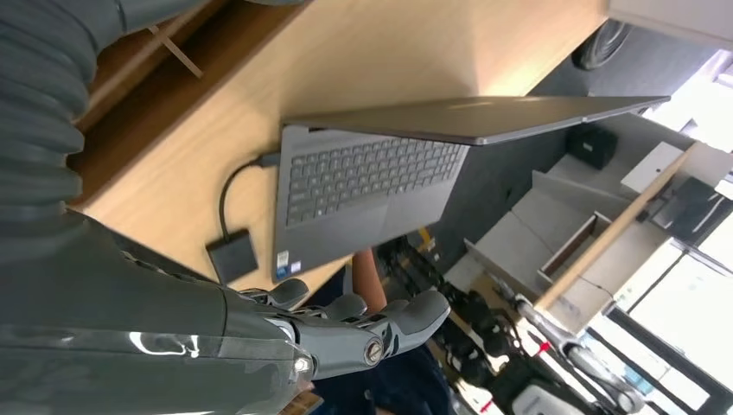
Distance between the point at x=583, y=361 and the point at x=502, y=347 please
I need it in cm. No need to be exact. 35 cm
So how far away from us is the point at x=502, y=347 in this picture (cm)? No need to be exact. 185 cm
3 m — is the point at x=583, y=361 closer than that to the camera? Yes
